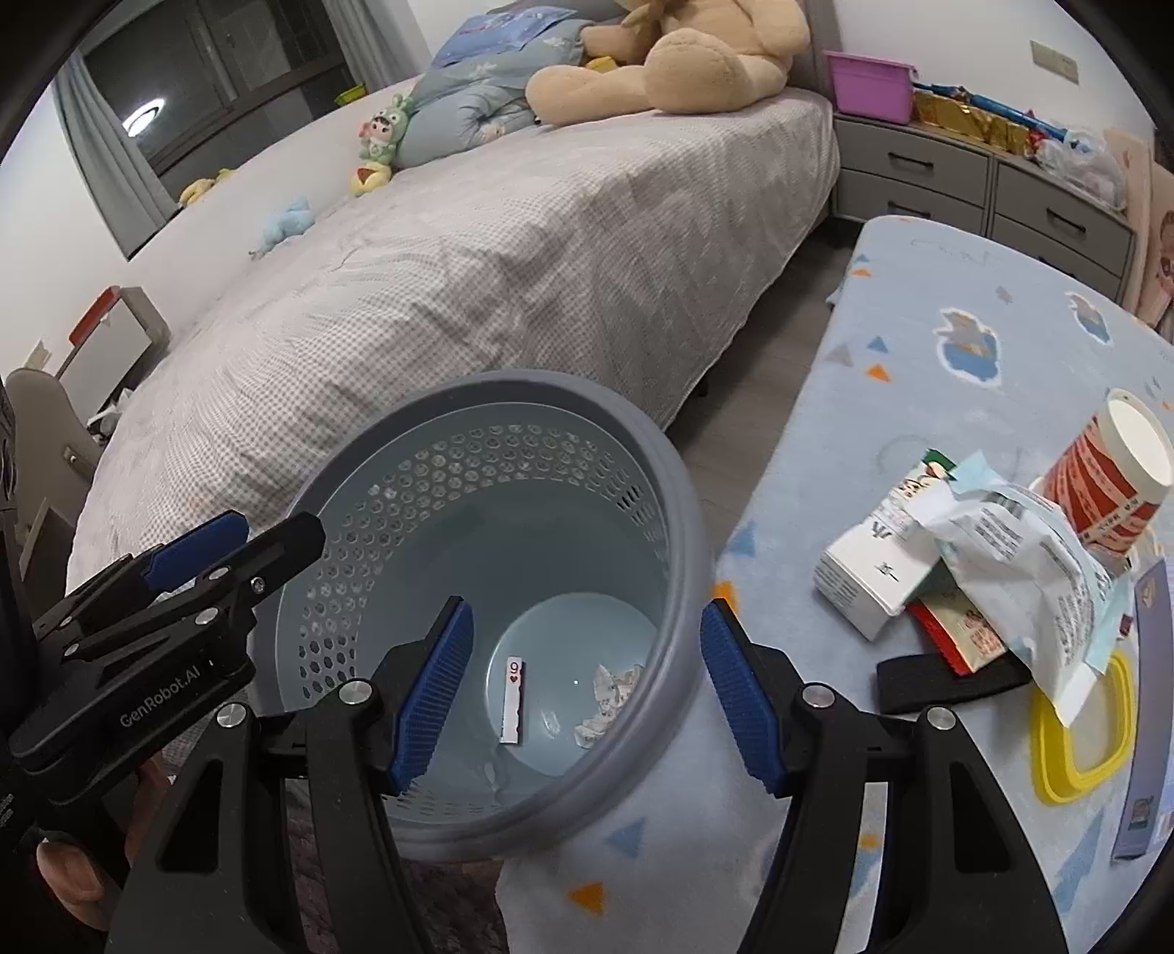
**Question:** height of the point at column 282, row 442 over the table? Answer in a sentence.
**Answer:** Measured up from the table, the point at column 282, row 442 is at 1.3 inches.

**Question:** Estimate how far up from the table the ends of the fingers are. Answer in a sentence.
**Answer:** The tool tip's height over the table is 2.2 inches.

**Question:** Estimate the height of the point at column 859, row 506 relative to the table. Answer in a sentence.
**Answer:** Measured up from the table, the point at column 859, row 506 is at 0.0 inches.

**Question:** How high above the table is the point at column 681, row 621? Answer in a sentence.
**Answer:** Measured up from the table, the point at column 681, row 621 is at 1.1 inches.

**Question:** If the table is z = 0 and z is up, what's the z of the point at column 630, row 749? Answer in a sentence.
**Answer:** Measured up from the table, the point at column 630, row 749 is at 0.9 inches.

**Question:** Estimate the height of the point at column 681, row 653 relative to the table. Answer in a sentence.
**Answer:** Measured up from the table, the point at column 681, row 653 is at 1.0 inches.

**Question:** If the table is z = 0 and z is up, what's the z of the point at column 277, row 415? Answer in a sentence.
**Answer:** Relative to the table, the height of the point at column 277, row 415 is 1.9 inches.

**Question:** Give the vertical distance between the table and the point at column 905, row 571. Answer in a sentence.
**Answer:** The point at column 905, row 571 is 1.1 inches above the table.

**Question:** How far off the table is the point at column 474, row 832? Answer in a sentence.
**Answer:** Measured up from the table, the point at column 474, row 832 is at 1.1 inches.

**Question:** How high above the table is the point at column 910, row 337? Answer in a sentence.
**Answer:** Relative to the table, the height of the point at column 910, row 337 is 0.0 inches.

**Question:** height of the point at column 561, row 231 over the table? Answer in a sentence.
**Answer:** The point at column 561, row 231 is 0.8 inches above the table.

